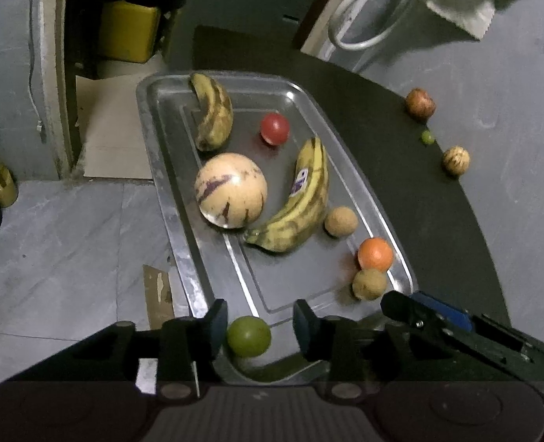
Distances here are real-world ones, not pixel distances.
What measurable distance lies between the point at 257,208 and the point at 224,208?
0.076 feet

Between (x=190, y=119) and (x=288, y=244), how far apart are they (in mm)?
156

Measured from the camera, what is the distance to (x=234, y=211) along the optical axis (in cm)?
19.0

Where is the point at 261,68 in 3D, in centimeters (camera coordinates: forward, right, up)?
(36.7, -1.3, 21.4)

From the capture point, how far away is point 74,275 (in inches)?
30.94

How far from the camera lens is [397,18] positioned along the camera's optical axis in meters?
0.541

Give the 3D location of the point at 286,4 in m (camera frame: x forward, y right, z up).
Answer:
(0.894, 0.063, 0.841)

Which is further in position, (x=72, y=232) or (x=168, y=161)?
(x=72, y=232)

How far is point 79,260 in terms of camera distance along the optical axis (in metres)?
0.817

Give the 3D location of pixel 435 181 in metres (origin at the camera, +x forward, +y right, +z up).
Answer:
(0.421, 0.268, 0.067)

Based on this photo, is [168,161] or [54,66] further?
[54,66]

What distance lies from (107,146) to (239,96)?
1.007 meters

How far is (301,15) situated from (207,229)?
1.129m

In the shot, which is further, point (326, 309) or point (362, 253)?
point (362, 253)

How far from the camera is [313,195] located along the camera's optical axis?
22.6 cm

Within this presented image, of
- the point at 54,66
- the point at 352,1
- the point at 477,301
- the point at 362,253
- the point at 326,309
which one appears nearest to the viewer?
the point at 326,309

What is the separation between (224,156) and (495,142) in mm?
497

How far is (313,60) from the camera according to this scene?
457mm

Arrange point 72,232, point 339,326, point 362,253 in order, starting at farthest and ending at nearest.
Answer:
1. point 72,232
2. point 362,253
3. point 339,326

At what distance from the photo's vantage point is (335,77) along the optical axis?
1.497ft

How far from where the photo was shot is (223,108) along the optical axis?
24.4cm

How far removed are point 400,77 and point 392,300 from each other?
0.634 metres

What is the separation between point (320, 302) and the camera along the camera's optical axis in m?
0.220
